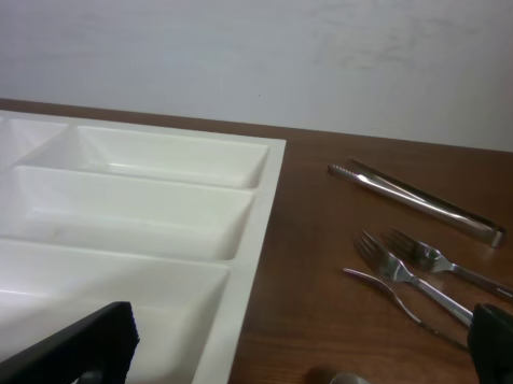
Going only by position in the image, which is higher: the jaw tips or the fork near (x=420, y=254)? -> the fork near (x=420, y=254)
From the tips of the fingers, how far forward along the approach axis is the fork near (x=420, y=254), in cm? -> 21.9 centimeters
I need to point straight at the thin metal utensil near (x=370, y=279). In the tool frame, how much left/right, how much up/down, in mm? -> right by 65 millimeters; down by 136 millimeters
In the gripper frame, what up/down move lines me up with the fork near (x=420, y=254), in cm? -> down by 12.9 centimeters
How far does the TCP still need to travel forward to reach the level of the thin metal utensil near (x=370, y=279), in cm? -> 18.9 centimeters
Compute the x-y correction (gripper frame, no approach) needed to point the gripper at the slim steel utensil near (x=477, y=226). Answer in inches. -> right by 7.9 inches; down by 5.0 inches
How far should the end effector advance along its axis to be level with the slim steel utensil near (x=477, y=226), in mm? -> 270 millimeters
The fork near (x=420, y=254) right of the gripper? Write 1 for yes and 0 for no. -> 1
